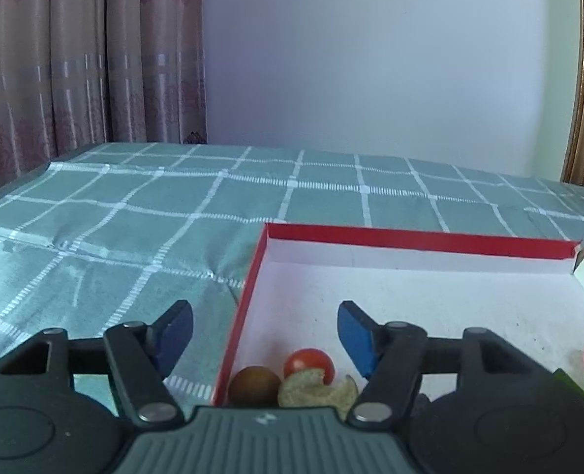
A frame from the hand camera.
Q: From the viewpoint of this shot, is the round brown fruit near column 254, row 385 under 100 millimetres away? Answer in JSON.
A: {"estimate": false}
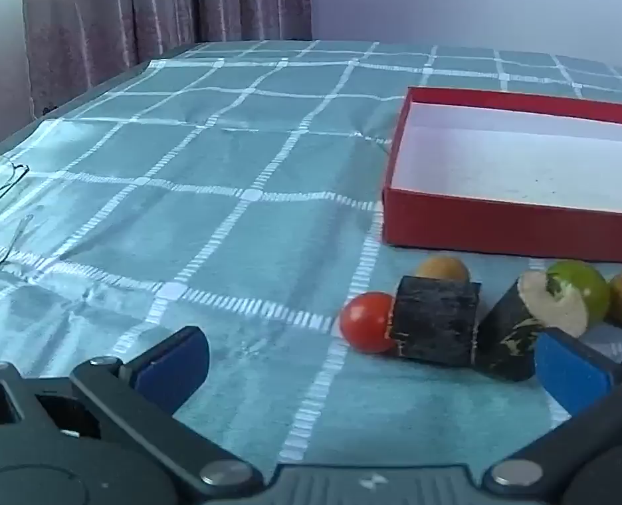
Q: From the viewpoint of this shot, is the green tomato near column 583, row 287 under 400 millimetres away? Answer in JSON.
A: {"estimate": true}
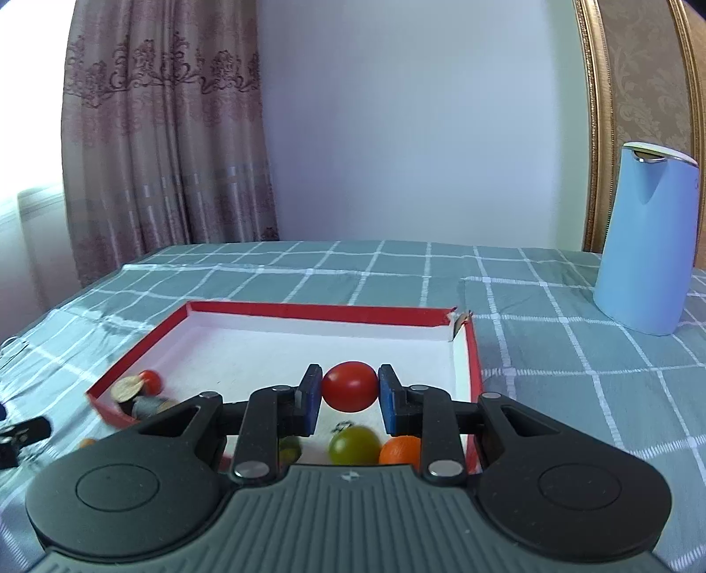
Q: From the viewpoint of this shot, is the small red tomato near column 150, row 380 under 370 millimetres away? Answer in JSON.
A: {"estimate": true}
